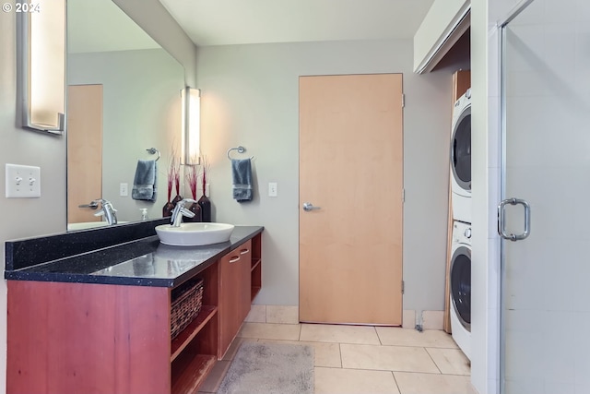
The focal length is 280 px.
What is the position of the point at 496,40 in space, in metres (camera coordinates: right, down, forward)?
(0.96, -0.74, 1.32)

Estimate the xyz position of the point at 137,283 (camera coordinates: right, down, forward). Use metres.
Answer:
(-0.51, 0.28, 0.90)

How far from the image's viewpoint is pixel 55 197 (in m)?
1.15

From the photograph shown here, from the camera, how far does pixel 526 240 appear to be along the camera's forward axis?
1377 millimetres

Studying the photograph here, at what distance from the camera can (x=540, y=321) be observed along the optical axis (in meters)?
1.42

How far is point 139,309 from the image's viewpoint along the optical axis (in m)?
0.90

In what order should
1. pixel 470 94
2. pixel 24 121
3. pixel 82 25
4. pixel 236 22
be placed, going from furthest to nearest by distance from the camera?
1. pixel 236 22
2. pixel 470 94
3. pixel 82 25
4. pixel 24 121

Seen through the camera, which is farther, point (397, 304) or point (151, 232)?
point (397, 304)

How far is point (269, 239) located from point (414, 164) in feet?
4.31

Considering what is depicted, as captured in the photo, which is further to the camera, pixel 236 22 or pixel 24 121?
pixel 236 22

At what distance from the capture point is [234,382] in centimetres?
158

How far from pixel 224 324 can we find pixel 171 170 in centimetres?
121

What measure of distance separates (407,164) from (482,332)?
125 centimetres

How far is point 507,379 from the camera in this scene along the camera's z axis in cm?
137

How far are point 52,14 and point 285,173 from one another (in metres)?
1.58

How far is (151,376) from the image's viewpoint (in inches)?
35.4

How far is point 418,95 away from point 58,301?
8.09 ft

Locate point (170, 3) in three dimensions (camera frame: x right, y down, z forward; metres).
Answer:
(-0.83, -1.28, 1.84)

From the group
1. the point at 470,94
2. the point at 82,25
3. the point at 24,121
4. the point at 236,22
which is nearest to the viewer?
the point at 24,121

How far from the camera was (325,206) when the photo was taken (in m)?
2.27

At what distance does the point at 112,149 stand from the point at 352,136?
64.8 inches

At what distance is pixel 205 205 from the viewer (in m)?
2.25

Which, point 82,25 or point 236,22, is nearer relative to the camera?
point 82,25
